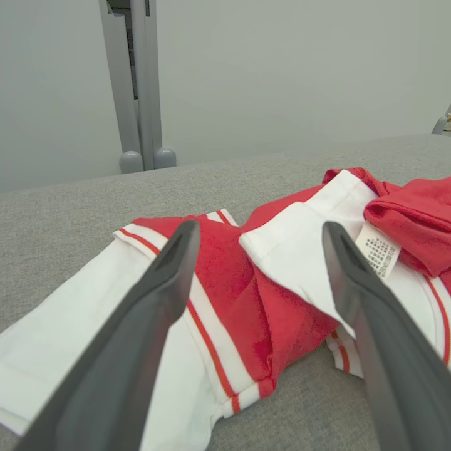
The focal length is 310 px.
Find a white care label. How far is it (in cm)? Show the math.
Pixel: (380, 249)
Edge pixels: (358, 236), (394, 265)
Apparent size = sqrt((394 - 358)^2 + (265 - 236)^2) = 46 px
Real size: about 2.6 cm
Depth = focal length * real size / apparent size = 310 * 2.6 / 46 = 17.5 cm
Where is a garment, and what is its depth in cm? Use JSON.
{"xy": [255, 321], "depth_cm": 16.1}
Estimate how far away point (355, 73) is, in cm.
72.0
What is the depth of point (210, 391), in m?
0.151
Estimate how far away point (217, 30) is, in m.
0.516
